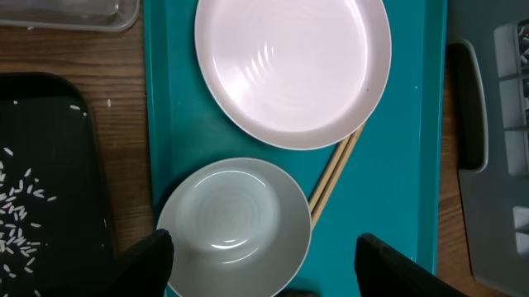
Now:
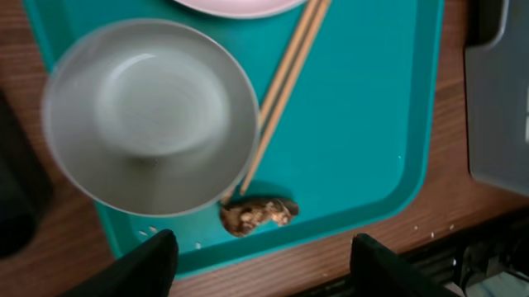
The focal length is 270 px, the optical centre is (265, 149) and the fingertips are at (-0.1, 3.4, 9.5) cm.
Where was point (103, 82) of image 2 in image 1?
[188, 191]
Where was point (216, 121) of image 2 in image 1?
[266, 224]
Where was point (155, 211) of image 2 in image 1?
out of view
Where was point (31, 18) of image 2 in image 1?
[150, 141]
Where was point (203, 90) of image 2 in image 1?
[260, 199]
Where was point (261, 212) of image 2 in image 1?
out of view
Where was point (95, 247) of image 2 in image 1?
out of view
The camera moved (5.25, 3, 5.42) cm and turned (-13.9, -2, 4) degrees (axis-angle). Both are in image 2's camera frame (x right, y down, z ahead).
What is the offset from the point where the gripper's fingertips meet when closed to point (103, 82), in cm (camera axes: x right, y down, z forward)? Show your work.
In image 1: (188, 191)
Lens distortion: small
Corrected for the turn = (188, 191) rotated by (13.9, 2, -4) degrees = (200, 130)
Parallax in x = 200 - 103 = 97 px
Pixels from centre = 200 - 265 = -65 px
Depth = (focal length * move right - pixels from centre * move ahead) / parallax = (270 * 5.25 - (-65) * 5.42) / 97 = (1417.5 - (-352.3)) / 97 = 1769.8 / 97 = 18.2 cm
Right of the camera = (x - centre x) * depth / focal length = (103 - 265) * 18.2 / 270 = -10.9 cm
Down from the camera = (y - centre y) * depth / focal length = (82 - 149) * 18.2 / 270 = -4.5 cm
Offset = (right, down, depth) - fingertips = (-10.9, -4.5, 18.2) - (-0.1, 3.4, 9.5) = (-10.8, -7.9, 8.7) cm
Between the fingers? no
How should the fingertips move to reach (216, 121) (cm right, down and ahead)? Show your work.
In image 1: (266, 224)
Lens distortion: small
Corrected for the turn = (266, 224) rotated by (13.9, 2, -4) degrees = (278, 156)
Parallax in x = 278 - 216 = 62 px
Pixels from centre = 278 - 265 = 13 px
Depth = (focal length * move right - pixels from centre * move ahead) / parallax = (270 * 5.25 - 13 * 5.42) / 62 = (1417.5 - 70.46) / 62 = 1347.04 / 62 = 21.7 cm
Right of the camera = (x - centre x) * depth / focal length = (216 - 265) * 21.7 / 270 = -3.9 cm
Down from the camera = (y - centre y) * depth / focal length = (121 - 149) * 21.7 / 270 = -2.3 cm
Offset = (right, down, depth) - fingertips = (-3.9, -2.3, 21.7) - (-0.1, 3.4, 9.5) = (-3.8, -5.7, 12.2) cm
Between the fingers? no
